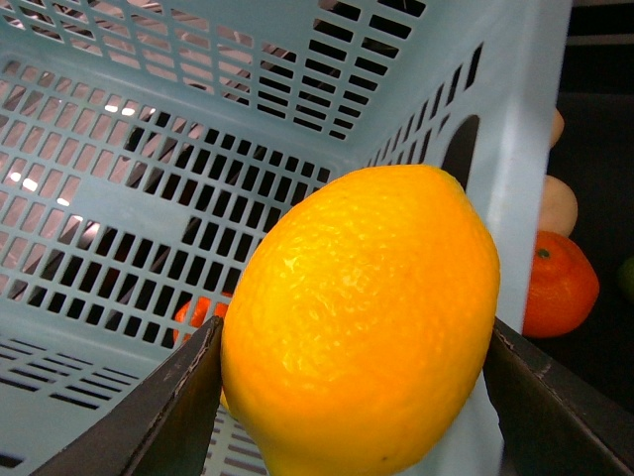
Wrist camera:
Seen from the camera, point x=351, y=153 lies further off than point x=452, y=72 by about 12.0 centimeters.
Between point x=171, y=48 and point x=436, y=226, the one lying at greater depth is point x=171, y=48.
From the lens, point x=509, y=116 is about 13.7 centimeters away.
